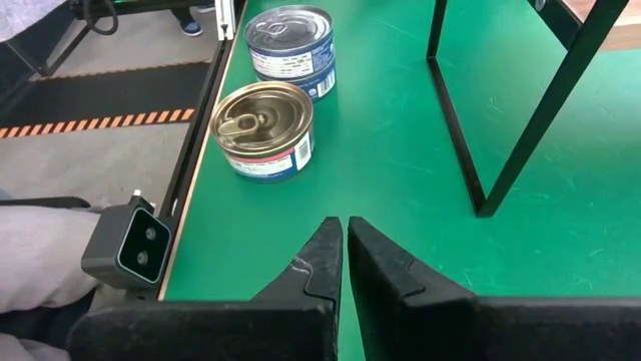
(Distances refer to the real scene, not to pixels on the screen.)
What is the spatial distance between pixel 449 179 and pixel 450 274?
0.264 ft

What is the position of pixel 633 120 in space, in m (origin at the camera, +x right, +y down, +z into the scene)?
(0.277, -0.051, 0.283)

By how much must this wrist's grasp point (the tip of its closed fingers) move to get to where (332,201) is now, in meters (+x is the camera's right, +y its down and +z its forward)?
(0.001, 0.000, 0.158)

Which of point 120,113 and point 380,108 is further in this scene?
point 120,113

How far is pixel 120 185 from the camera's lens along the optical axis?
1.373 metres

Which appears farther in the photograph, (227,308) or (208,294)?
(208,294)

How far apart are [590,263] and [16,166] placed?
2.070 m

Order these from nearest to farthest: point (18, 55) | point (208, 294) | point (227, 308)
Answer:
point (227, 308), point (208, 294), point (18, 55)

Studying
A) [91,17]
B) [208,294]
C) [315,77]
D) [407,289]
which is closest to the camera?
[407,289]

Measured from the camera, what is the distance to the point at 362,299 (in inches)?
3.35

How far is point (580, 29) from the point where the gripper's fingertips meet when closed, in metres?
0.124

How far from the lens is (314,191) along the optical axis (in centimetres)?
27.5

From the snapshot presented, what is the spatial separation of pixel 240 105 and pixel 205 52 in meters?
1.910

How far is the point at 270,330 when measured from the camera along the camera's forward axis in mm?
36

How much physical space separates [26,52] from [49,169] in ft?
3.279

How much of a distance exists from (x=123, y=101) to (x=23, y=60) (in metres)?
0.795

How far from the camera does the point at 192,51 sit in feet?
6.487

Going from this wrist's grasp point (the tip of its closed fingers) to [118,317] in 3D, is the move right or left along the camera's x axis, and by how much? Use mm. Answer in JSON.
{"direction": "left", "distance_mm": 32}

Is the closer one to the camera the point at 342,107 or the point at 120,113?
the point at 342,107

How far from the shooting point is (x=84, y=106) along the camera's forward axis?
175.0 centimetres

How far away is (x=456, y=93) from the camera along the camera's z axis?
328mm

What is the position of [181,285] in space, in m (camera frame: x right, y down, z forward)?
(-0.100, 0.078, 0.237)

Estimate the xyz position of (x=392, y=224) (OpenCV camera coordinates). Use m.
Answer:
(0.056, 0.035, 0.248)

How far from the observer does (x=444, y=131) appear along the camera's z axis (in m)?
0.299

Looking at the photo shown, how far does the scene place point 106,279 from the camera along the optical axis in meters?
0.210

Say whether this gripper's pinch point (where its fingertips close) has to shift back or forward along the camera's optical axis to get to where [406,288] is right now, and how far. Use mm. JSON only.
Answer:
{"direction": "back", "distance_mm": 48}

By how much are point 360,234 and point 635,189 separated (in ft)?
0.905
